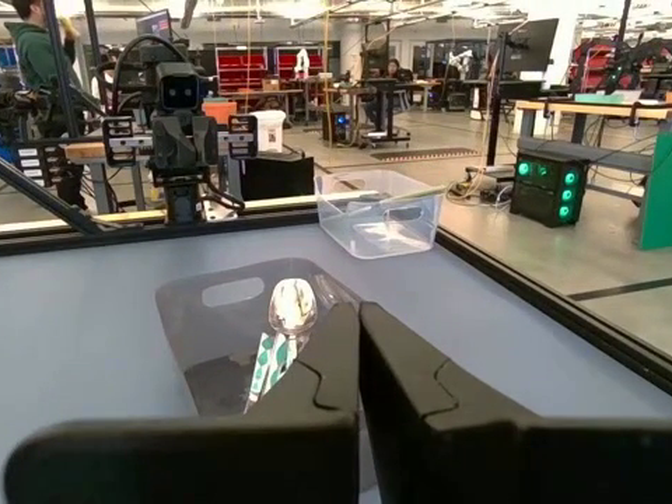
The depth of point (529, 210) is 3.63 m.
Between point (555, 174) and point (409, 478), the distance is 3.74 m.
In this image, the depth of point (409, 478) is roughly 0.07 m.
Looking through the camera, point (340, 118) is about 5.18 m away.
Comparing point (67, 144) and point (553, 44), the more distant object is point (553, 44).
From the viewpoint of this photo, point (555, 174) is 3.41 m away.
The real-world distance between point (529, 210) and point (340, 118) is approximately 2.44 m.
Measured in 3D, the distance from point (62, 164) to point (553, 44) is 3.60 m.
